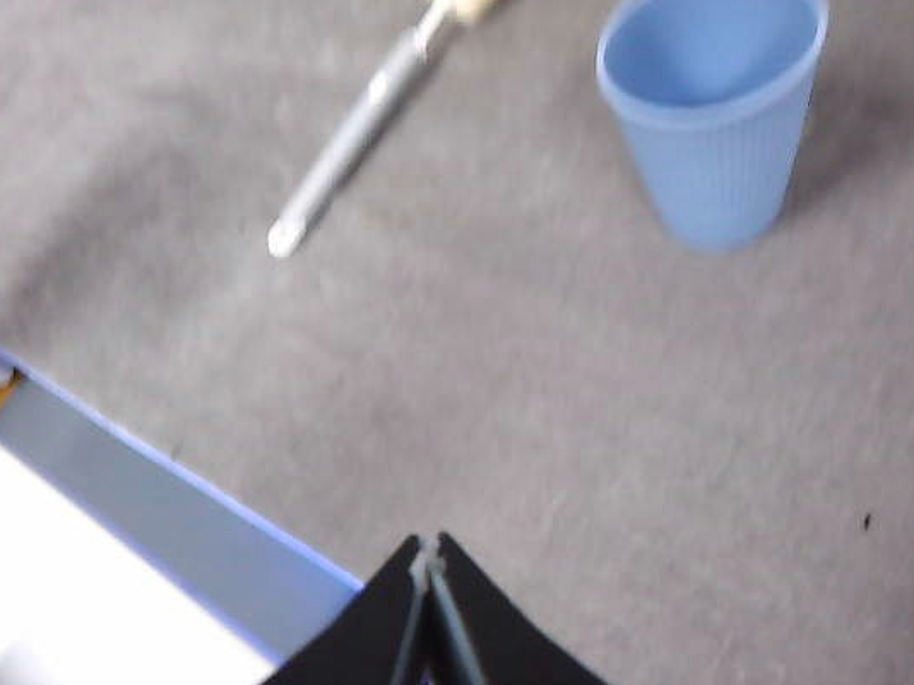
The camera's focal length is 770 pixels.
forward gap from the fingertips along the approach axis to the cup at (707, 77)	259 millimetres
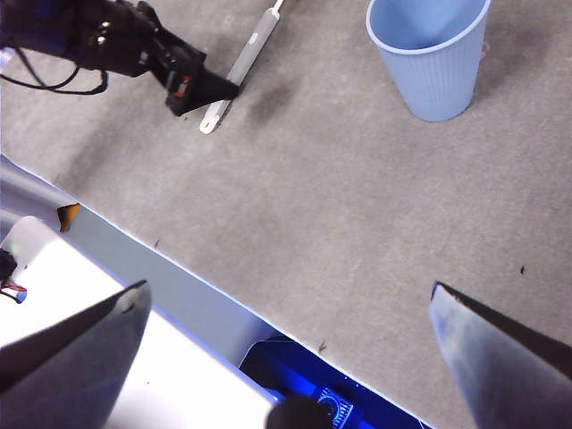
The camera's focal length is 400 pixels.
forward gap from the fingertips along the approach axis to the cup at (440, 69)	185 millimetres
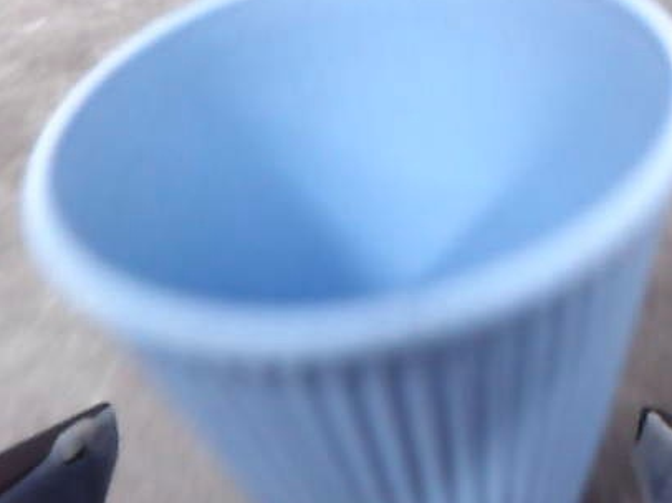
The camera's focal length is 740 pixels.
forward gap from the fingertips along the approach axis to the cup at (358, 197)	22 millimetres
